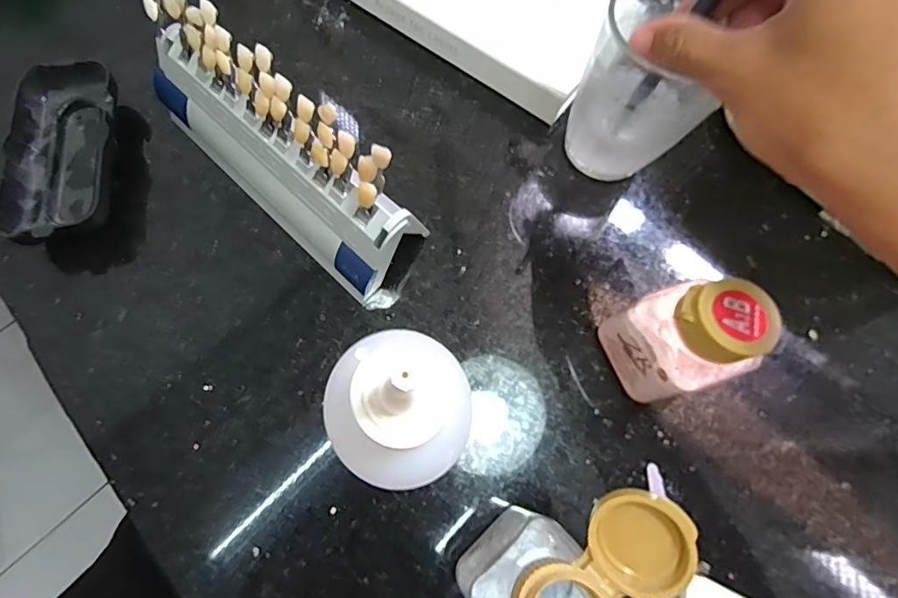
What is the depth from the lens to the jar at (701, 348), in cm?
21.1
